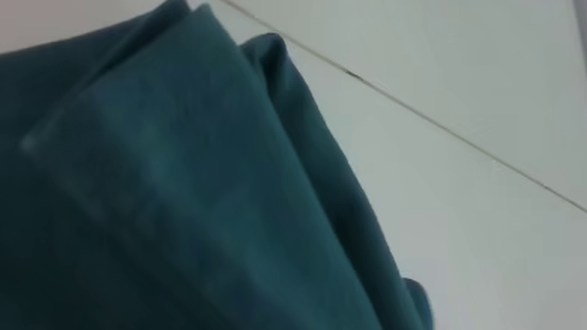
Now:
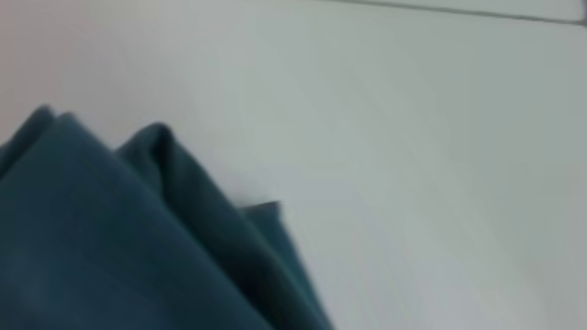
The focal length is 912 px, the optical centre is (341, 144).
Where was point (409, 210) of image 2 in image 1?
[481, 329]
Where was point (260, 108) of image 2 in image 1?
[396, 200]
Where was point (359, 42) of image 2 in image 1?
[465, 175]
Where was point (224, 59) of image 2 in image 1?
[379, 151]
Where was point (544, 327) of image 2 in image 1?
out of view
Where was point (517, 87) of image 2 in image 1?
[562, 258]
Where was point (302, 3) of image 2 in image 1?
[433, 128]
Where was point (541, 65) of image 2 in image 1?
[579, 247]
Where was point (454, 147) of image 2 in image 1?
[515, 290]
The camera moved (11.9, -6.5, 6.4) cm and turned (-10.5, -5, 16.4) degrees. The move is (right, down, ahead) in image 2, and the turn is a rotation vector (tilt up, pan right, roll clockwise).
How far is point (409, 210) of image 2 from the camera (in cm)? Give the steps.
Match in image 1: (481, 329)
Lens distortion: small
Corrected for the turn = (481, 329) rotated by (10.5, 5, -16.4) degrees = (583, 105)
Parallax in x = 583 - 409 = 174 px
Pixels from centre = 583 - 341 = 242 px
Depth = (focal length · move right - pixels from centre · move ahead) / parallax = (912 · 11.9 - 242 · 6.4) / 174 = (10852.8 - 1548.8) / 174 = 9304 / 174 = 53.5 cm
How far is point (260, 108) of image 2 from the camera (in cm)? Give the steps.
Match in image 1: (396, 200)
Lens distortion: small
Corrected for the turn = (396, 200) rotated by (10.5, 5, -16.4) degrees = (466, 4)
Parallax in x = 466 - 260 = 206 px
Pixels from centre = 466 - 341 = 125 px
Depth = (focal length · move right - pixels from centre · move ahead) / parallax = (912 · 11.9 - 125 · 6.4) / 206 = (10852.8 - 800) / 206 = 10052.8 / 206 = 48.8 cm
